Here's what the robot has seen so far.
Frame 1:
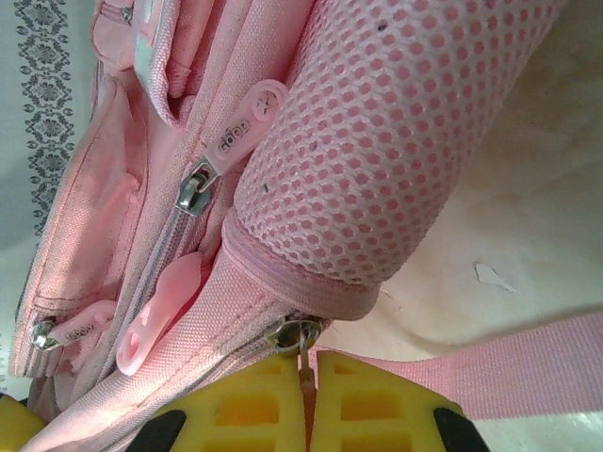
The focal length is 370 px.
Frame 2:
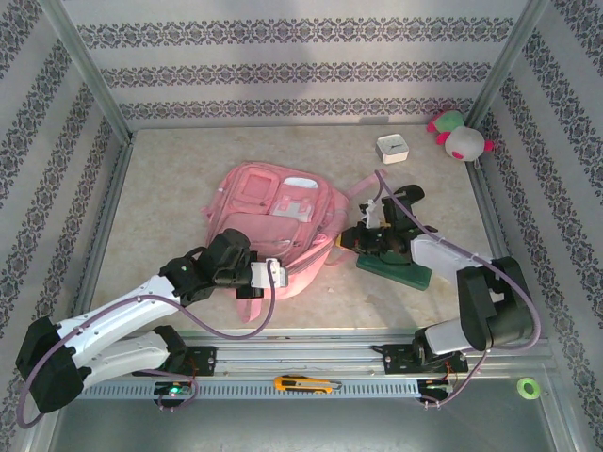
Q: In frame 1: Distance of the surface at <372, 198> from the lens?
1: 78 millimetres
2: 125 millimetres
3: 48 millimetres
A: 1: 78 millimetres
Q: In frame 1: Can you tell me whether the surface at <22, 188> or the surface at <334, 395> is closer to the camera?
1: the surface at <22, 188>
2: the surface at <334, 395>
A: 2: the surface at <334, 395>
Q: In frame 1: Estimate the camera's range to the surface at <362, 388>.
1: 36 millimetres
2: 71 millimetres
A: 2: 71 millimetres
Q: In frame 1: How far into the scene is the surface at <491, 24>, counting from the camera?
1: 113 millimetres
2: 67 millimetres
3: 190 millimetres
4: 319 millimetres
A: 2: 67 millimetres
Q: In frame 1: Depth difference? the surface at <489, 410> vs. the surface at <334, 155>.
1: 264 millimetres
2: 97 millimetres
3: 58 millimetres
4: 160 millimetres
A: 3: 58 millimetres
